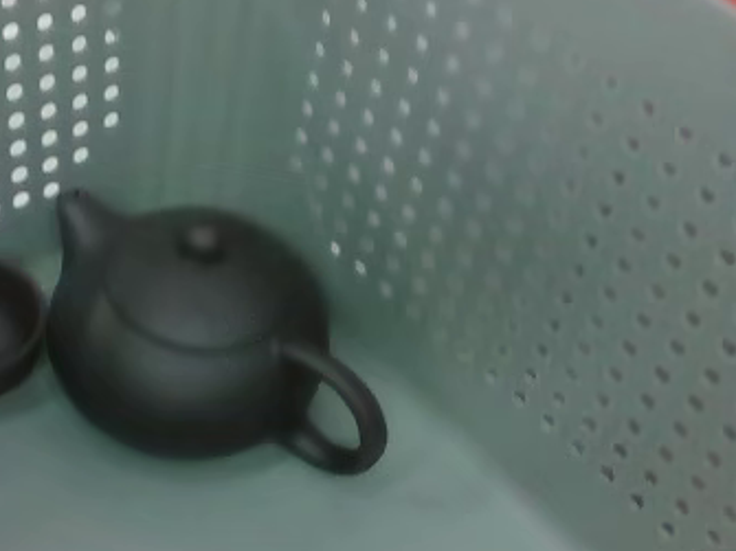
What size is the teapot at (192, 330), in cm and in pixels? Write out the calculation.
True size ≈ 8.3 cm
Edge pixels: (50, 318), (328, 342)
Size in the image = √((328 − 50)² + (342 − 318)²) = 279 px
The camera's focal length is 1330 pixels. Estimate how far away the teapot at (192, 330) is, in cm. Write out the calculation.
Distance = focal length × true size / size in the image = 1330 × 8.3 / 279 = 39.6 cm
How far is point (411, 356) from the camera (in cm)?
41.0
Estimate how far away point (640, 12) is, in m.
0.298
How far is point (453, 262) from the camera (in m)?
0.379
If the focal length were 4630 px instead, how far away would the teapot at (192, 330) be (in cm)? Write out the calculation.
Distance = focal length × true size / size in the image = 4630 × 8.3 / 279 = 137.7 cm
